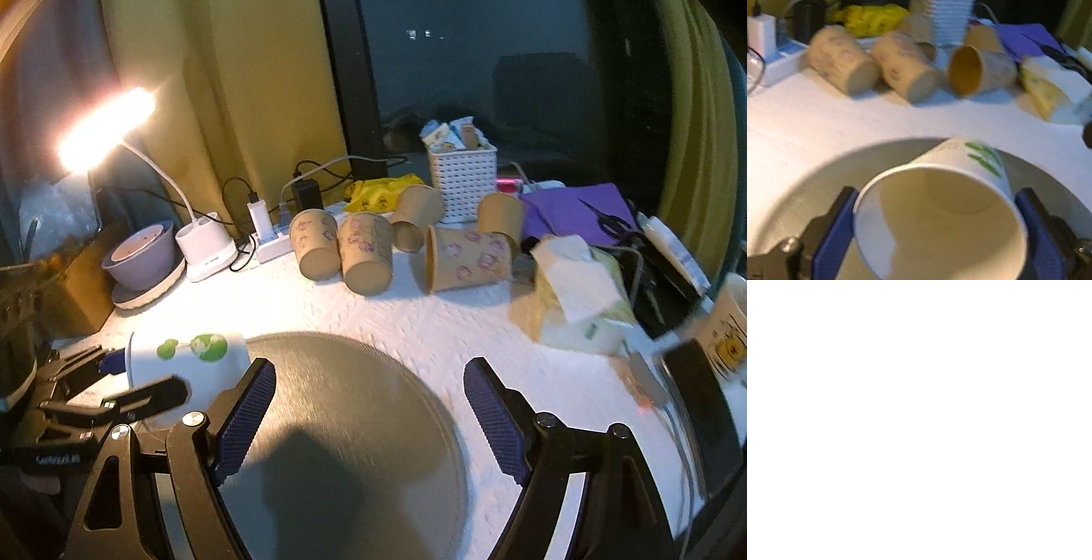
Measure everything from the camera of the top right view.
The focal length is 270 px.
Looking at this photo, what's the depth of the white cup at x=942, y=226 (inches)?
5.4 in
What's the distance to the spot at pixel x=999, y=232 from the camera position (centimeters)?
12.1 cm
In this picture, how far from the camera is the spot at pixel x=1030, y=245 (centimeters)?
9.4 cm
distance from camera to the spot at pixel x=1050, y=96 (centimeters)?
34.0 cm
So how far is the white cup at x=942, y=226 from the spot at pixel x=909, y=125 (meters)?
0.177 m
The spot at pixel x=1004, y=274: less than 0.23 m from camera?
yes
